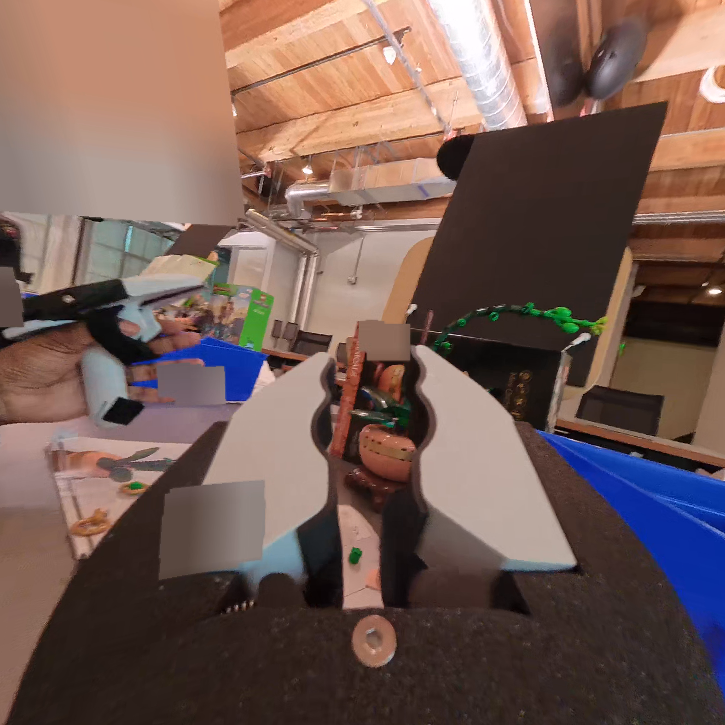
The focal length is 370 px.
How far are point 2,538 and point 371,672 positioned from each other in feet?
0.865

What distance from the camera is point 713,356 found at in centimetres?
470.6

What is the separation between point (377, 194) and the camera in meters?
4.172

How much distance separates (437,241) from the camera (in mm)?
642

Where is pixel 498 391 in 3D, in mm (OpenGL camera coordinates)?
(146, -33, -386)

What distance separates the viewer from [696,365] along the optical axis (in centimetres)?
480.2

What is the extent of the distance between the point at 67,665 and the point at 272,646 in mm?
28

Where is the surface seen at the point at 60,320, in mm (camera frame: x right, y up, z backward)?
(-226, 30, -293)

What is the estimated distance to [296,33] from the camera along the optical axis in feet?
9.520

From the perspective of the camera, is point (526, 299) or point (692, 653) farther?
point (526, 299)

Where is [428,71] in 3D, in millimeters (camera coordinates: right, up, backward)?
(602, 2546, -3423)

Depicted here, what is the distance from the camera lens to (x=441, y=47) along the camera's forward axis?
3152mm

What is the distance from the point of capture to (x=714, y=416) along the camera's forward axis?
12.552 feet

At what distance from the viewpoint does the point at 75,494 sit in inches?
10.56

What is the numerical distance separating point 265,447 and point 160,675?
45mm

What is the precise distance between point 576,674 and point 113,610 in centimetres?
6.5

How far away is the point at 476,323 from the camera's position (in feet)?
1.784
